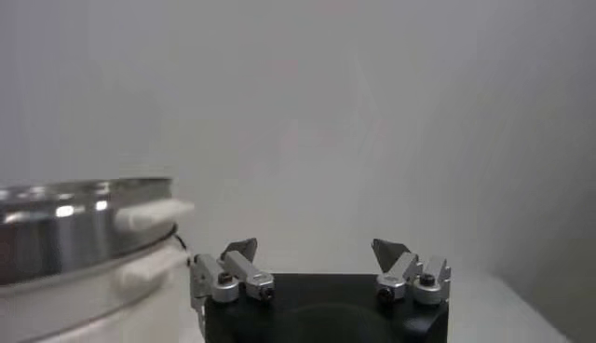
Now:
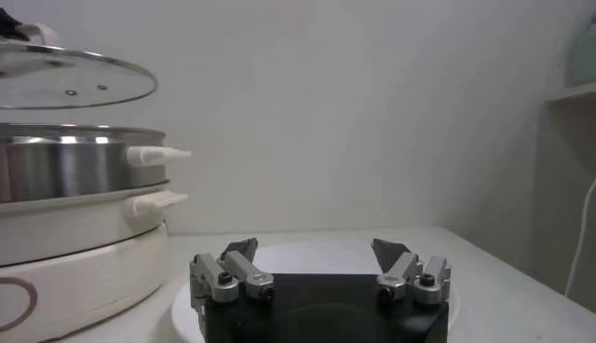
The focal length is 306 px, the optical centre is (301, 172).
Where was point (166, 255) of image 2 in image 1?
[169, 315]
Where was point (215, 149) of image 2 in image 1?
[238, 180]
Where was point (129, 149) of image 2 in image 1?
[118, 215]
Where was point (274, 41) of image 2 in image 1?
[299, 63]
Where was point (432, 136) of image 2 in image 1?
[485, 168]
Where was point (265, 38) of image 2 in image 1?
[290, 60]
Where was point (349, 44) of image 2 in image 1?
[384, 63]
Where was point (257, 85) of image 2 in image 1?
[282, 111]
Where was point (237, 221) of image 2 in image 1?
[260, 256]
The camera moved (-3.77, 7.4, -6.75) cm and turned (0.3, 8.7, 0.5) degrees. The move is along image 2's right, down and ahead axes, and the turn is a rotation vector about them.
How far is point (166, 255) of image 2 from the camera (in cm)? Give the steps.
In image 1: (169, 315)
Lens distortion: small
Without the rotation = (169, 315) rotated by (-0.3, -8.7, -0.5) degrees = (111, 330)
Disparity in y = 330 - 255 = 75 px
Pixels from centre = 330 - 172 = 158 px
Depth = (focal length × move down - pixels from centre × move ahead) / disparity = (306 × 7.4 - 158 × (-6.75)) / 75 = (2264.4 - (-1066.5)) / 75 = 3330.9 / 75 = 44.4 cm
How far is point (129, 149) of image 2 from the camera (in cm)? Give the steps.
In image 1: (118, 215)
Lens distortion: small
Without the rotation = (118, 215) rotated by (-0.3, -8.7, -0.5) degrees = (48, 224)
Disparity in x = 48 - 129 = -81 px
Pixels from centre = 48 - 301 = -253 px
Depth = (focal length × move right - pixels from centre × move ahead) / disparity = (306 × (-3.77) - (-253) × (-6.75)) / (-81) = (-1153.62 - 1707.75) / (-81) = -2861.37 / (-81) = 35.3 cm
